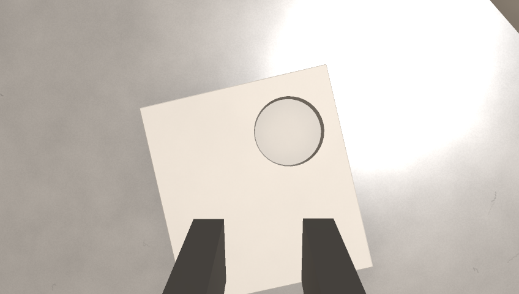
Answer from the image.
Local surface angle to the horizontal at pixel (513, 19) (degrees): 90
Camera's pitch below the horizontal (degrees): 88
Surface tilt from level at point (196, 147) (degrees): 0
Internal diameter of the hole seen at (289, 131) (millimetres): 39
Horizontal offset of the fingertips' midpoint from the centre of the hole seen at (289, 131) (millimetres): 43
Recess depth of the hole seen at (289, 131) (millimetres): 13
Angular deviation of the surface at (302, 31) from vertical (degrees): 90
